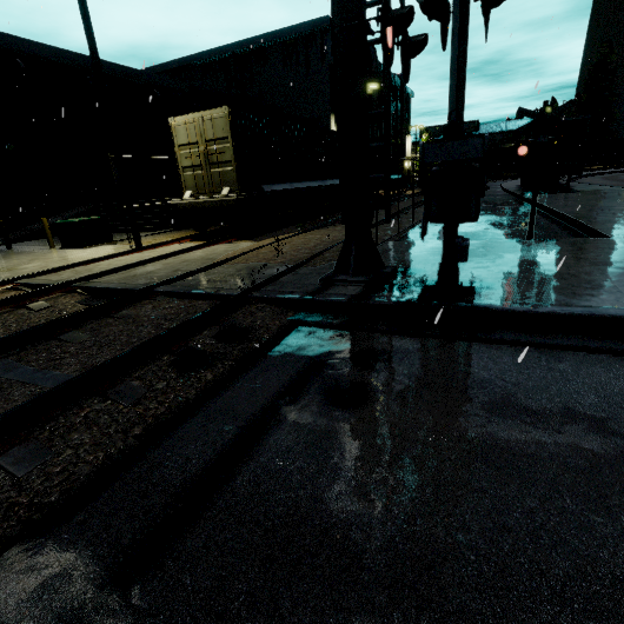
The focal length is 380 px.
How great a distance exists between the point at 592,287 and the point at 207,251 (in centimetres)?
913

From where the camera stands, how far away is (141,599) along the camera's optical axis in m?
1.83

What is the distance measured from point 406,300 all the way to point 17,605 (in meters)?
4.58

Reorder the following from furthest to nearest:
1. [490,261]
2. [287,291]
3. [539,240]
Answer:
[539,240] → [490,261] → [287,291]

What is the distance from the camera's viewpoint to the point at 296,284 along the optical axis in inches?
257

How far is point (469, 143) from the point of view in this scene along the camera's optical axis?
438cm

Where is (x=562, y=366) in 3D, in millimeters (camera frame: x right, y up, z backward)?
(2441, -539, -3713)

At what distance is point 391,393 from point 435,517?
137 cm

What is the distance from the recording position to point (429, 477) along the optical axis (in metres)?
2.47

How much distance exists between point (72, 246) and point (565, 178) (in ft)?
145

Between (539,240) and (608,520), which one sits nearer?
(608,520)

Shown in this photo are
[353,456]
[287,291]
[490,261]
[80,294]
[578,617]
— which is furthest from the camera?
[80,294]

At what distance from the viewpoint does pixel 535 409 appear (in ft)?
10.1

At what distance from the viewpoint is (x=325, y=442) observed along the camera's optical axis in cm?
288

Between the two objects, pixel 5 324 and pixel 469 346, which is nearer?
pixel 469 346

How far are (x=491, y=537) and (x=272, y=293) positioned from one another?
14.8 ft

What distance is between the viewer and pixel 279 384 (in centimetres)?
379

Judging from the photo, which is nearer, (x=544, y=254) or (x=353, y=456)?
(x=353, y=456)

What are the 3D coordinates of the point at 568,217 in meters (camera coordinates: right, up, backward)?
(8.02, 2.96, -12.04)

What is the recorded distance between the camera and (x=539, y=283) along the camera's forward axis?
5494mm

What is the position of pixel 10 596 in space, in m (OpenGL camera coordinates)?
(-1.57, -1.47, -1.89)

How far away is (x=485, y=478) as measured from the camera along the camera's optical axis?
2426mm

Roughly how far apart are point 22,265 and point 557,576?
45.9 ft
